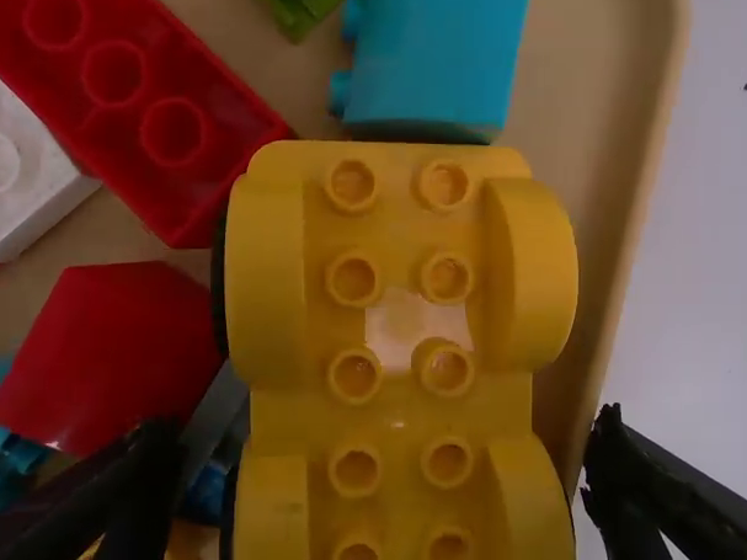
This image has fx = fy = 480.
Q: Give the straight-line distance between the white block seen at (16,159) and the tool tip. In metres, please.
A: 0.096
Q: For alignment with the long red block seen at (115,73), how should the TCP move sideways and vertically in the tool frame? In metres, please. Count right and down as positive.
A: -0.050, -0.066
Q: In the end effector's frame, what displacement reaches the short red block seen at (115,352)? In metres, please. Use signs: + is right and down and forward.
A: -0.049, -0.020, 0.002
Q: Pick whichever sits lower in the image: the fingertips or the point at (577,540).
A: the point at (577,540)
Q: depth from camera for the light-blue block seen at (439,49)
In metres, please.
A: 0.080
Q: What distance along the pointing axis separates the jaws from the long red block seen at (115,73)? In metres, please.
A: 0.027
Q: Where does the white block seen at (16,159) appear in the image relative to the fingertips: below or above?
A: above
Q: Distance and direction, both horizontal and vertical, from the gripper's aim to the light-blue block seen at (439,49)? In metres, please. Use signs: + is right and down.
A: 0.010, -0.070
